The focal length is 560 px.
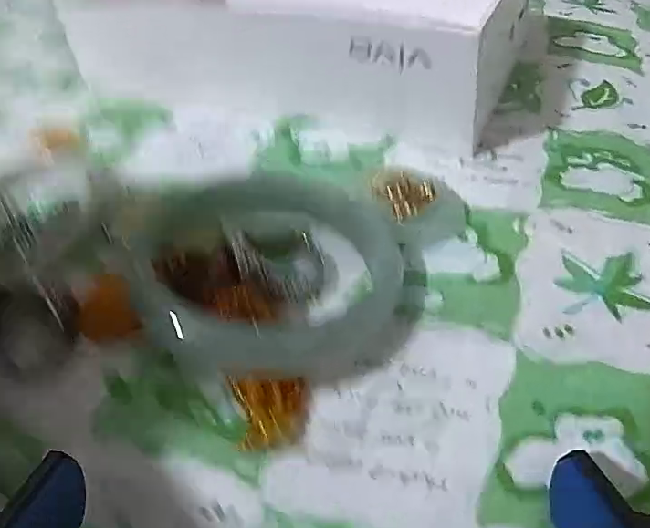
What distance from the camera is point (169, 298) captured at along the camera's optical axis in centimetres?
12.2

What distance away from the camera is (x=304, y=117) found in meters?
0.199

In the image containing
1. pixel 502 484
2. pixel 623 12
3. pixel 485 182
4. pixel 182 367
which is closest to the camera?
pixel 502 484

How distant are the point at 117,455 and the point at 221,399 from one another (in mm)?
29

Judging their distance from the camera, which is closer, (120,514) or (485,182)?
(120,514)

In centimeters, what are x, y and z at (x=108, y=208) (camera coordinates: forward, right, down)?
(18.0, -7.3, -2.0)

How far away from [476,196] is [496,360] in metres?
0.056

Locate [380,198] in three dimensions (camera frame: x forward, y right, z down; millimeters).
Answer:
(167, 17, -20)

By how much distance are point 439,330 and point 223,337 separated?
2.09 inches

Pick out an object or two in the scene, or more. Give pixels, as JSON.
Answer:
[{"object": "jade bangle", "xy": [275, 275]}]

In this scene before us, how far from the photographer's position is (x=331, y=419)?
0.407 ft

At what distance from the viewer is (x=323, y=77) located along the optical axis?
7.13 inches

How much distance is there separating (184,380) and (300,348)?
0.034 metres

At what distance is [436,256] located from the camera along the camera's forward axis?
15.1cm

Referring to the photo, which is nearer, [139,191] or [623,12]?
[139,191]

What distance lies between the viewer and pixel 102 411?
130 mm

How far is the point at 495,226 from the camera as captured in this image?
15.5 centimetres

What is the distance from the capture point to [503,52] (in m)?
0.180
